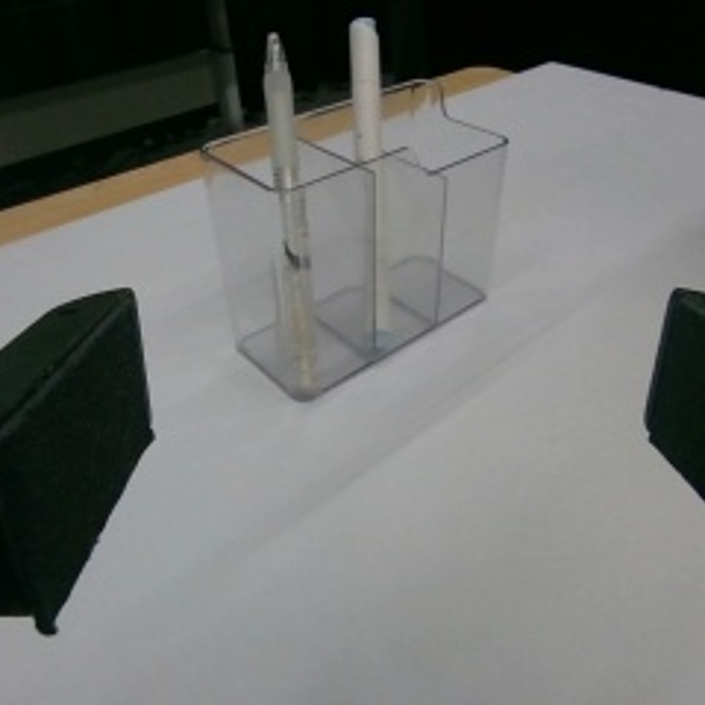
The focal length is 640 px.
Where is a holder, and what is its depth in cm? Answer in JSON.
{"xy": [336, 301], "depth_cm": 26.5}
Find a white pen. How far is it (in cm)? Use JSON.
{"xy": [295, 286], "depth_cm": 25.1}
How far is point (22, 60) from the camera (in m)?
1.831
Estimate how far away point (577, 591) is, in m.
0.210
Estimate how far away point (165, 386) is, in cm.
30.0
